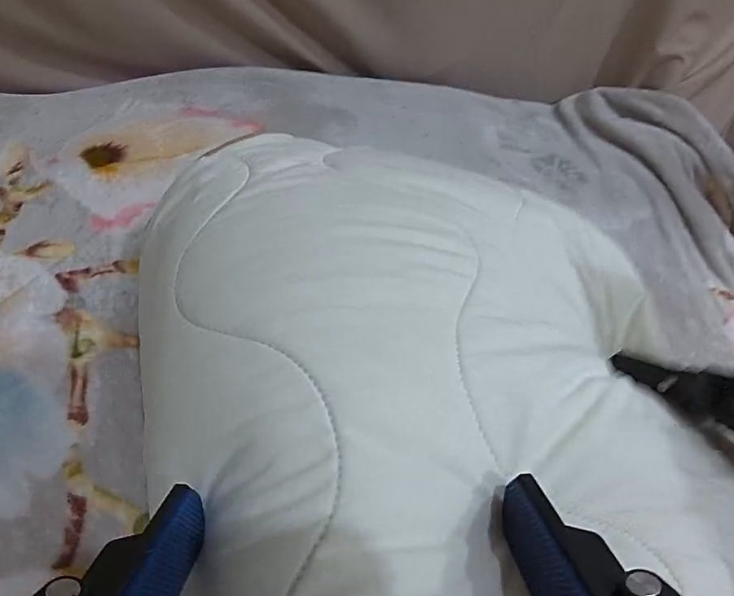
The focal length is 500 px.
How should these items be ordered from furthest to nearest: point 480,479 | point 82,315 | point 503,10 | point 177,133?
point 503,10, point 177,133, point 82,315, point 480,479

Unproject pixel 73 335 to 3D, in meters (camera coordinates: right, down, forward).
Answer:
(-0.163, 0.017, 0.245)

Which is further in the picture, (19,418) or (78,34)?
(78,34)

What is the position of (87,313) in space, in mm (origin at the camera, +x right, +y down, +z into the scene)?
(-162, 6, 259)

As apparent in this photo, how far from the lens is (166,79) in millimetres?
446

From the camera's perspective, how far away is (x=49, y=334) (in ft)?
0.793

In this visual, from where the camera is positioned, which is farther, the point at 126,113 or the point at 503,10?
the point at 503,10

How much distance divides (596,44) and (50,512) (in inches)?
29.32

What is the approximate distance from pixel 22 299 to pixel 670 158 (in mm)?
669

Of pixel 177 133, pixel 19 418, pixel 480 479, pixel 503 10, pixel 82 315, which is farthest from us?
pixel 503 10

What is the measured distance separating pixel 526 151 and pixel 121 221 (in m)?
0.414

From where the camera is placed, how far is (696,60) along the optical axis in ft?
1.712

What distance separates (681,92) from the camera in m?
0.537

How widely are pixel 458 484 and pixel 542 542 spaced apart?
0.097 feet

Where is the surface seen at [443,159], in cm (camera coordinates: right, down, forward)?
(7.2, -13.2, 45.8)

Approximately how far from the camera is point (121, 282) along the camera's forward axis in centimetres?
28.2

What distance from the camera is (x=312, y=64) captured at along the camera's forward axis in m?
0.515

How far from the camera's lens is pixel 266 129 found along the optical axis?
39.6 centimetres

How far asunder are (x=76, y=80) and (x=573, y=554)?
0.564 metres

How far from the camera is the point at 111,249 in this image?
29.8 cm

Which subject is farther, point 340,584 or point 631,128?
point 631,128

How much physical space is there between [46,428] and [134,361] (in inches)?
2.37

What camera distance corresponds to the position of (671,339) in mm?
371
